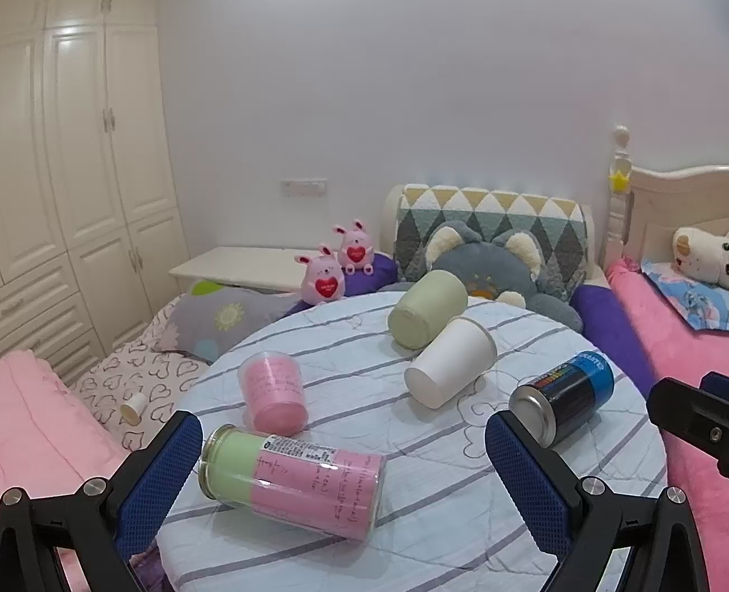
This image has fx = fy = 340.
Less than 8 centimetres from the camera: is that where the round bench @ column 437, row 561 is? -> no
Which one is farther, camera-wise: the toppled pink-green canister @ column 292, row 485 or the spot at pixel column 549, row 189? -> the spot at pixel column 549, row 189
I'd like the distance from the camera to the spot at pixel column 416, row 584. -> roughly 17.2 centimetres
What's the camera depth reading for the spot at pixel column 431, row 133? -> roughly 117.9 centimetres
